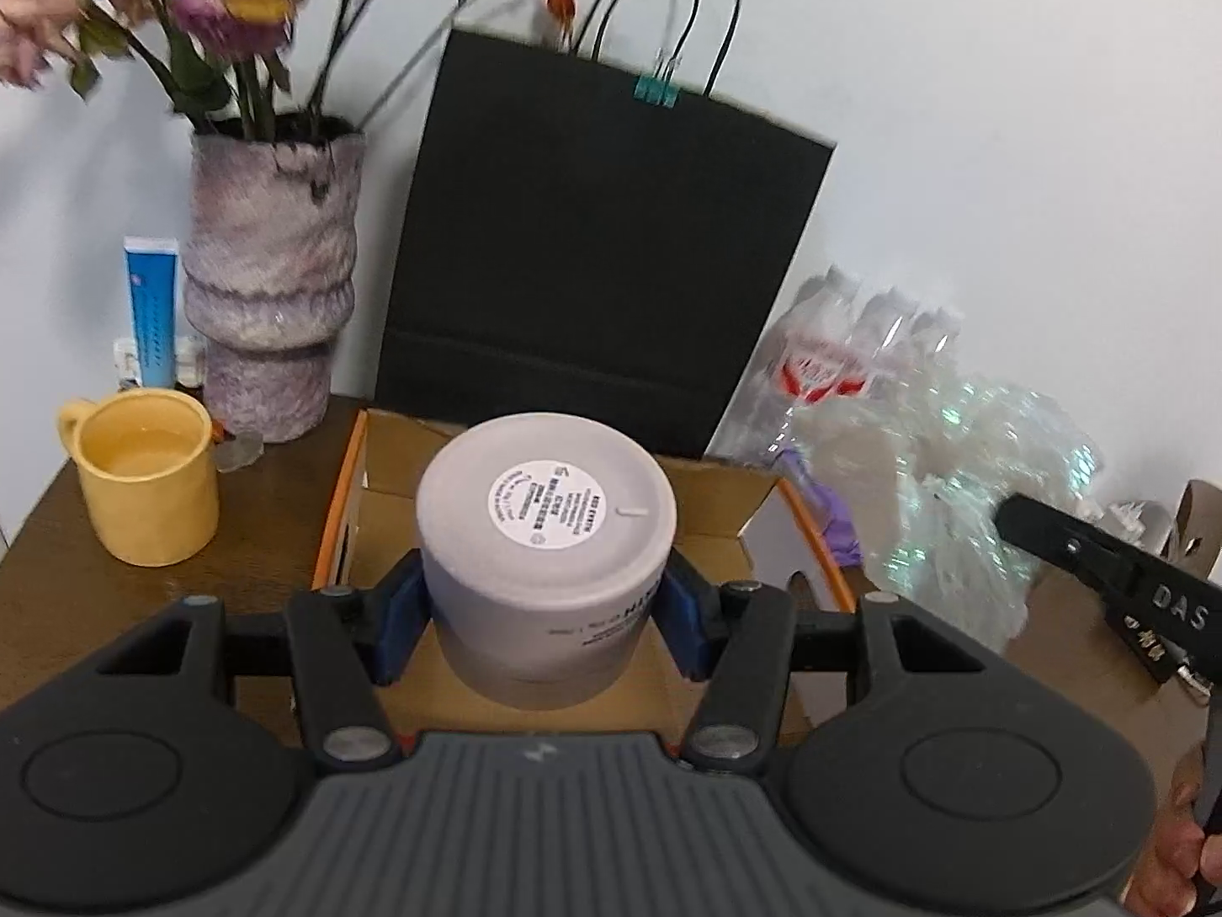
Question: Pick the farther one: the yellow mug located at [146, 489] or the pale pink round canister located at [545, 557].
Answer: yellow mug

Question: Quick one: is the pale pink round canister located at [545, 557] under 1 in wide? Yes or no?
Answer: No

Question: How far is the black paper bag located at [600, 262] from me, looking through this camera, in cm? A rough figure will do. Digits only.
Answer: 39

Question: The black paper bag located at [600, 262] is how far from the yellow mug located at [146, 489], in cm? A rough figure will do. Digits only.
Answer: 31

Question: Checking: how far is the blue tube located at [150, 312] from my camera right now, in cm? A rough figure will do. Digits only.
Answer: 41

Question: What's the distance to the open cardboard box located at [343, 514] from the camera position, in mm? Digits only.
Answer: 347

